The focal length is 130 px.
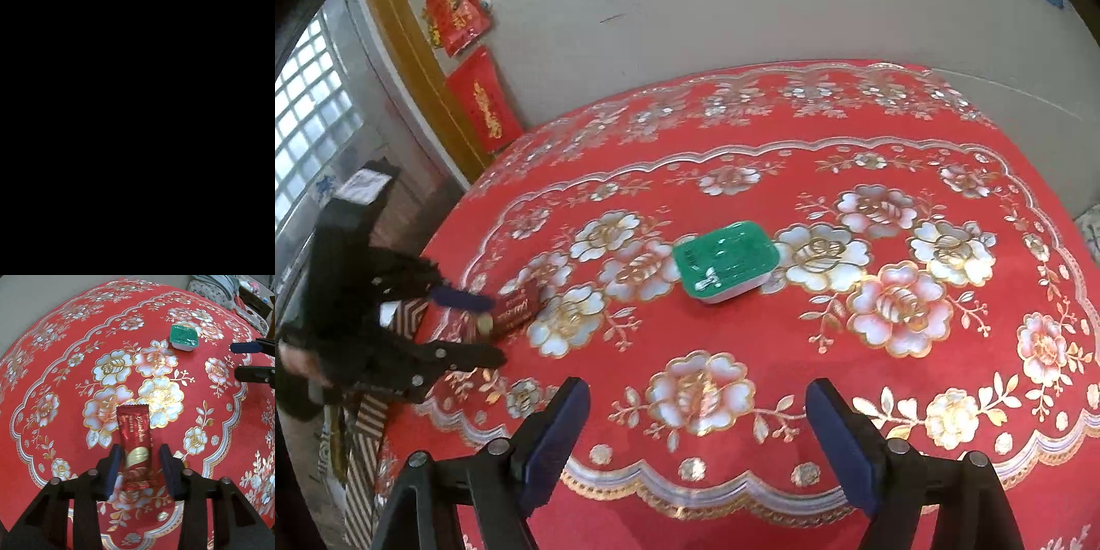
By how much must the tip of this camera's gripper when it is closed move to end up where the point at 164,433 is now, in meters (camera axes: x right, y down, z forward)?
(0.026, -0.014, 0.003)

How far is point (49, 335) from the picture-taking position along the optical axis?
0.686ft

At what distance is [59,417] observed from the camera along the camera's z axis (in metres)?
0.142

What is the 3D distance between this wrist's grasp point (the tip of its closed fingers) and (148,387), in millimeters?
69

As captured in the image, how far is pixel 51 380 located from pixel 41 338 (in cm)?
17.2

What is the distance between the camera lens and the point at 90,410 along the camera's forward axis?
0.144m

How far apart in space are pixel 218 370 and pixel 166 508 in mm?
193

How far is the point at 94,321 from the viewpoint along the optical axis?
210mm

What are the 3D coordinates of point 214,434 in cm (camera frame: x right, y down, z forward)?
(8.8, 2.5, 13.0)

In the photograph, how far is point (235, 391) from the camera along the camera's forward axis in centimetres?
14.8

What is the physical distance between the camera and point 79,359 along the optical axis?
17.3 cm

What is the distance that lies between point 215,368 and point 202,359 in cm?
2.3

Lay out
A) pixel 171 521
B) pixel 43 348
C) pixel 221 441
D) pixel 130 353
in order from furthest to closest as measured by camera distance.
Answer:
pixel 43 348 > pixel 130 353 > pixel 221 441 > pixel 171 521

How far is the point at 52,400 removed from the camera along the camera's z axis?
15.1 cm

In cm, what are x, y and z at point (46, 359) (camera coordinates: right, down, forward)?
(-16.5, -9.6, 18.0)

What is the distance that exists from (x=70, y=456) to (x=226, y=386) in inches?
8.59

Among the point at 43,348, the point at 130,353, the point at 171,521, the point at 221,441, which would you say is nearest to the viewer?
the point at 171,521

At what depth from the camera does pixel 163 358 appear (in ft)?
0.547

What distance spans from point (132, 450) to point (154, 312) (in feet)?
0.880

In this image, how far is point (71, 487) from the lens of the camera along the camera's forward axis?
63 millimetres

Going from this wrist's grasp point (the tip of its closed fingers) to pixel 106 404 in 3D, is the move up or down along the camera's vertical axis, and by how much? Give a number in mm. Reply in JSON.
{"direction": "up", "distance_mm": 45}

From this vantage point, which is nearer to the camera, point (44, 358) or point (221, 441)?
point (221, 441)

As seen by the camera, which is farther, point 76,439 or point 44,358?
point 44,358

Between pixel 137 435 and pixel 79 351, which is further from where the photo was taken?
pixel 79 351

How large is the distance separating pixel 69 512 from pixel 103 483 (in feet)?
0.329

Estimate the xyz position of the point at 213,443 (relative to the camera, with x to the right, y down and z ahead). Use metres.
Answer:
(0.086, 0.035, 0.127)

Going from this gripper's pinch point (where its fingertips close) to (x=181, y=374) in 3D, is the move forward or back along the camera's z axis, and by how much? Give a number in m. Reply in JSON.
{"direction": "forward", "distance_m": 0.027}
